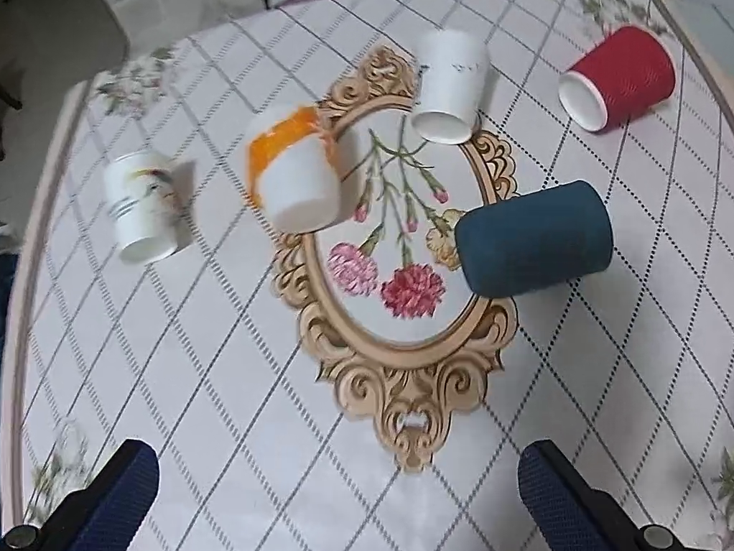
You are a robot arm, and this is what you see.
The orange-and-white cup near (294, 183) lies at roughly thirty-two centimetres from the camera.
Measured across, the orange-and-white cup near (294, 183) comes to seven centimetres.
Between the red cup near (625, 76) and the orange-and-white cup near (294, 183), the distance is thirty-one centimetres.
